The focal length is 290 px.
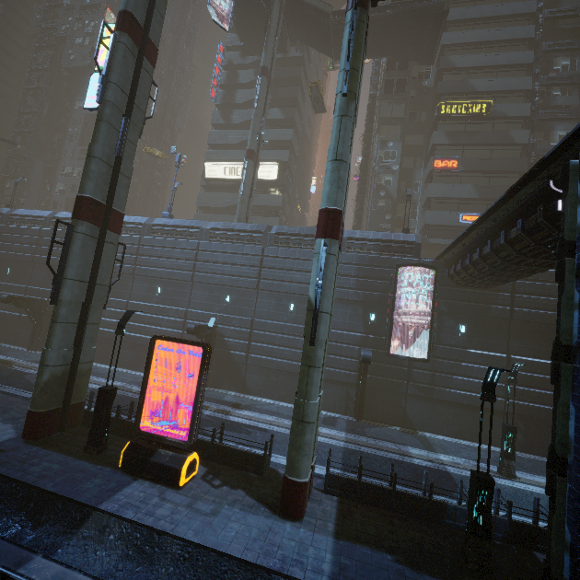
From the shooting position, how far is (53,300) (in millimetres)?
11974

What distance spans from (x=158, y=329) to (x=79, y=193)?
14.9 metres

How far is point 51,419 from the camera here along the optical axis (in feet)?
39.7

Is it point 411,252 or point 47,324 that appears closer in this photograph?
point 411,252

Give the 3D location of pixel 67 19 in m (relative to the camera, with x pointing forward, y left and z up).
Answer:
(49.63, 37.65, 45.80)

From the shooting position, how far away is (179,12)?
56209 mm

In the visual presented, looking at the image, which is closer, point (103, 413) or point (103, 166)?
point (103, 413)

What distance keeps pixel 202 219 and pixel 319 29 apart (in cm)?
2590

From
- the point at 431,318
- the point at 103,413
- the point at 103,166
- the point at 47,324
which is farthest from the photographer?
the point at 47,324

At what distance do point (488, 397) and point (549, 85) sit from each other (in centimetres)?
4001

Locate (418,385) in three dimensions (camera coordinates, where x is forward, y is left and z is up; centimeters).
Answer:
(2038, -887, -656)

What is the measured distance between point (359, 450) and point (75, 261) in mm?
16191

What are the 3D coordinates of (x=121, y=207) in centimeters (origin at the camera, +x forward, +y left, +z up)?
(1436, 821, 404)

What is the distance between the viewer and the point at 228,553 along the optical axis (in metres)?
7.65

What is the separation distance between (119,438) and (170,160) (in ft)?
193

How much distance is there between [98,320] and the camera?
1383 centimetres

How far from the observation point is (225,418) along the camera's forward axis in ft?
56.7

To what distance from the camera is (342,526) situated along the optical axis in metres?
9.35

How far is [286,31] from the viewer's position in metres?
37.1

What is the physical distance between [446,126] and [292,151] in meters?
18.7

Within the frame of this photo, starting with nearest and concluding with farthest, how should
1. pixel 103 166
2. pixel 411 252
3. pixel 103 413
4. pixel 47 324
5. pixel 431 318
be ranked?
1. pixel 103 413
2. pixel 103 166
3. pixel 431 318
4. pixel 411 252
5. pixel 47 324

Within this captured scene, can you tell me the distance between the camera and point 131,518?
27.4 feet

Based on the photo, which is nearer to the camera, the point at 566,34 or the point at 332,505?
the point at 332,505
